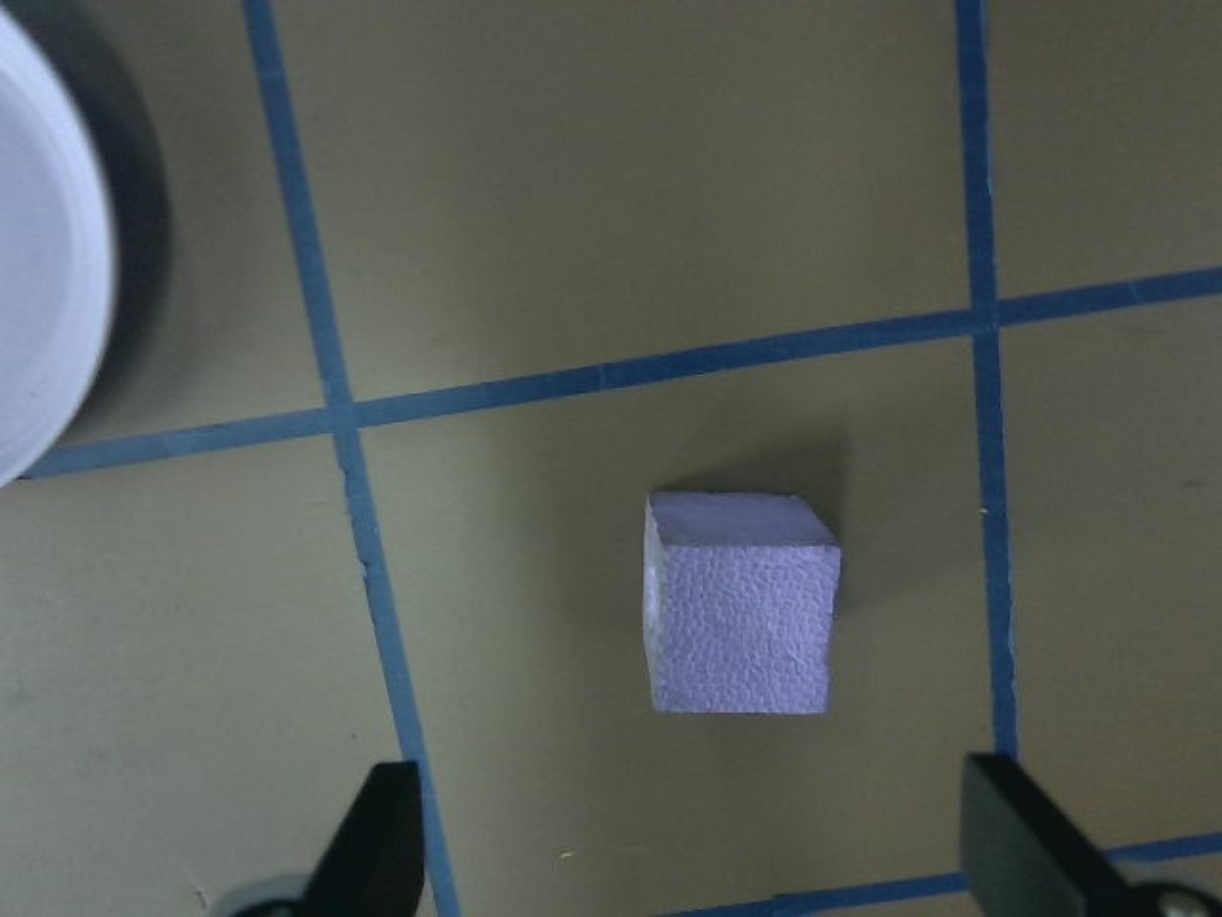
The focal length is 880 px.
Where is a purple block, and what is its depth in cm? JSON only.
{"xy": [739, 564], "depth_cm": 27.7}
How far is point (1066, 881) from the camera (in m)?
0.110
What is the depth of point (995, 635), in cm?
35.3
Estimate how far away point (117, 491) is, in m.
0.335
